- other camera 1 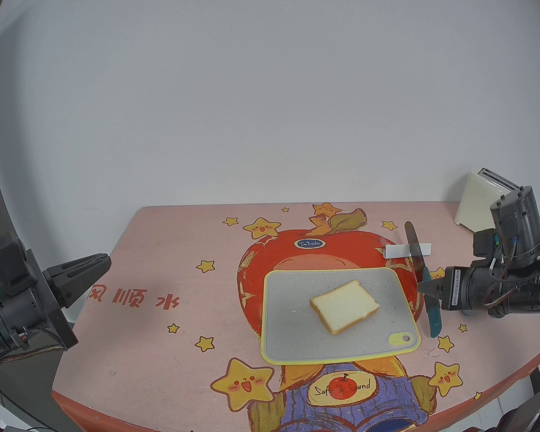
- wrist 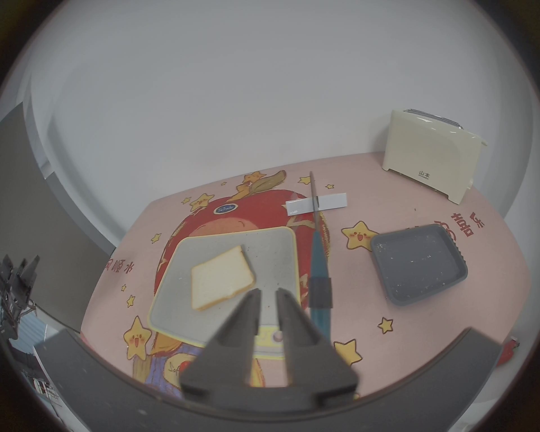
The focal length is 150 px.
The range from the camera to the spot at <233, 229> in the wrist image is 29.5 centimetres.
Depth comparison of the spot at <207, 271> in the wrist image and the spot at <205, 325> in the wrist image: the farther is the spot at <207, 271> in the wrist image.
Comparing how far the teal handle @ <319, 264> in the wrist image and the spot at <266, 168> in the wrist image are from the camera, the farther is the spot at <266, 168> in the wrist image.
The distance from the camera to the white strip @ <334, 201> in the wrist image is 25.9 centimetres.
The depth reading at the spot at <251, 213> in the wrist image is 31.8 centimetres.
